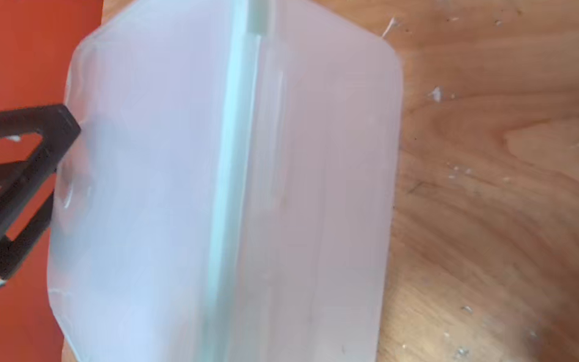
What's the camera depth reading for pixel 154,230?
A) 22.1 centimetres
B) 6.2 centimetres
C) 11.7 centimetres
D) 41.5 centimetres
C
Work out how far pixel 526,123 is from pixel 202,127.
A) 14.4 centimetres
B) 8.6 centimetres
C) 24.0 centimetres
B
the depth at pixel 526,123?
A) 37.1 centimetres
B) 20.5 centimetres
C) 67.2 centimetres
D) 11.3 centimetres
D
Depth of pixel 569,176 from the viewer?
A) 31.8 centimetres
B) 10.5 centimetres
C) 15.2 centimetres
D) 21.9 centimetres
B
